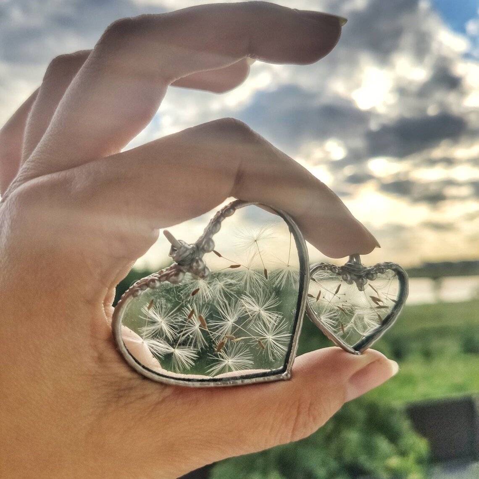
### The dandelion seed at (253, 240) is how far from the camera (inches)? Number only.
6.9

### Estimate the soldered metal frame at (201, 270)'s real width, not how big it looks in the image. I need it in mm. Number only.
54

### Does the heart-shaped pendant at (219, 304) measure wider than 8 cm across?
No.

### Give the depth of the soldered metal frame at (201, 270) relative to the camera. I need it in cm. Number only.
16.6

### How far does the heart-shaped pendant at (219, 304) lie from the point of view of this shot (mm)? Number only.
174

